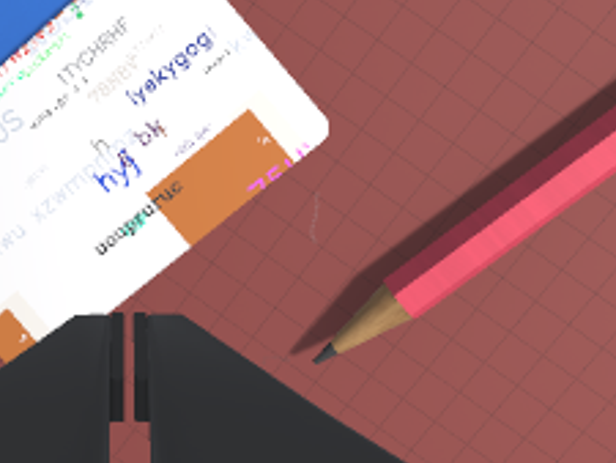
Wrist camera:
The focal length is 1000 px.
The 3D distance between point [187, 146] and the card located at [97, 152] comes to 0.019 m.
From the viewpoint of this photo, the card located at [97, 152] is 0.201 m away.
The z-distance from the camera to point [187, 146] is 0.202 m.
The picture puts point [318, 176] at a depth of 0.205 m.
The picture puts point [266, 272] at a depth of 0.209 m.
